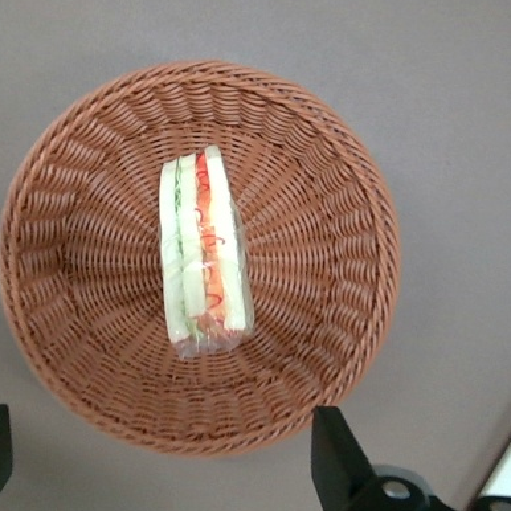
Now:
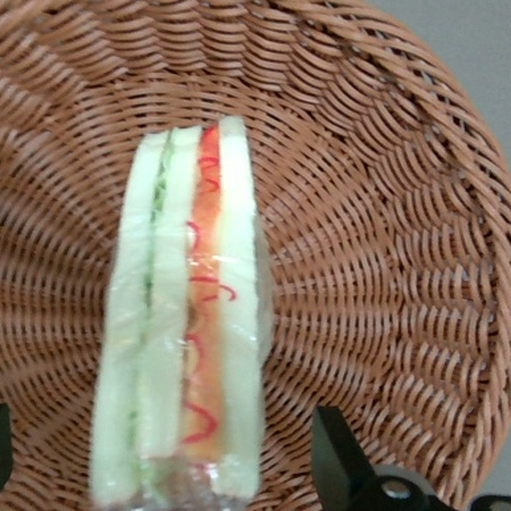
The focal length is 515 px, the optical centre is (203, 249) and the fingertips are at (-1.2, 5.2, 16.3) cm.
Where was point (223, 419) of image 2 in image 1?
[225, 297]
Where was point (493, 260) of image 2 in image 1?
[369, 205]
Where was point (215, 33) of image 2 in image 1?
[194, 101]
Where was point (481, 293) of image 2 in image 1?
[368, 224]
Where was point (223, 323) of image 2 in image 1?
[220, 255]
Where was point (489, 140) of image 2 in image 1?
[354, 138]
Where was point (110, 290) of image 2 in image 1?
[161, 249]
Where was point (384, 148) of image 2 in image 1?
[303, 149]
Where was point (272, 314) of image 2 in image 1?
[247, 251]
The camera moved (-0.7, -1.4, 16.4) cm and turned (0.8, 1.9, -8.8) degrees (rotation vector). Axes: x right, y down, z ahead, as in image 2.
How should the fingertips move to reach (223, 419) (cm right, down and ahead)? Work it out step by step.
In image 1: (225, 297)
Lens distortion: small
Without the rotation = (225, 297) rotated by (-0.8, -1.9, 8.8) degrees = (200, 306)
Shift in y = 306 - 419 = -113 px
Pixels from centre = 306 - 249 = 57 px
Depth = (focal length × move down - pixels from centre × move ahead) / shift = (515 × (-1.4) - 57 × 16.4) / (-113) = (-721 - 934.8) / (-113) = -1655.8 / (-113) = 14.7 cm
Right of the camera = (x - centre x) × depth / focal length = (223 - 203) × 14.7 / 515 = 0.6 cm
Down from the camera = (y - centre y) × depth / focal length = (419 - 249) × 14.7 / 515 = 4.9 cm
From the fingertips = (right, down, depth) - fingertips = (0.6, 4.9, 14.7) - (-1.2, 5.2, 16.3) = (1.8, -0.3, -1.6) cm
Is that point where the fingertips would close? yes
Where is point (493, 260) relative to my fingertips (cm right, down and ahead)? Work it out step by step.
In image 1: (369, 205)
Lens distortion: small
Without the rotation = (369, 205) rotated by (-0.8, -1.9, 8.8) degrees = (354, 237)
Shift in x = 354 - 493 = -139 px
Pixels from centre = 354 - 203 = 151 px
Depth = (focal length × move right - pixels from centre × move ahead) / shift = (515 × (-0.7) - 151 × 16.4) / (-139) = (-360.5 - 2476.4) / (-139) = -2836.9 / (-139) = 20.4 cm
Right of the camera = (x - centre x) × depth / focal length = (493 - 203) × 20.4 / 515 = 11.5 cm
Down from the camera = (y - centre y) × depth / focal length = (260 - 249) × 20.4 / 515 = 0.4 cm
From the fingertips = (right, down, depth) - fingertips = (11.5, 0.4, 20.4) - (-1.2, 5.2, 16.3) = (12.7, -4.8, 4.1) cm
Is that point where the fingertips would close? no
